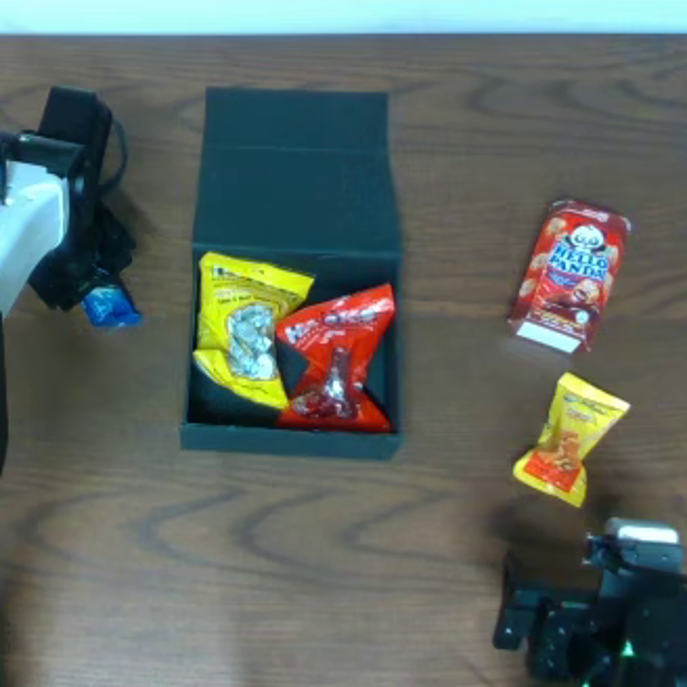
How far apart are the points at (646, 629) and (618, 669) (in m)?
0.04
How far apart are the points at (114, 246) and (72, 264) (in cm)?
5.7
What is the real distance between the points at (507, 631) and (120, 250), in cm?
46.3
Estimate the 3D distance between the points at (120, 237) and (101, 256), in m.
0.03
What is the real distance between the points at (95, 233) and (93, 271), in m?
0.05
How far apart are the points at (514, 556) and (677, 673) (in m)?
0.22
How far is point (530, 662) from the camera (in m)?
0.70
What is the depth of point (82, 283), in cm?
87.5
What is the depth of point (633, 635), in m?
0.57
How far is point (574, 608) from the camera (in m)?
0.68
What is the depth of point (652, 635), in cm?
56.8
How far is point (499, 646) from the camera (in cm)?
73.0
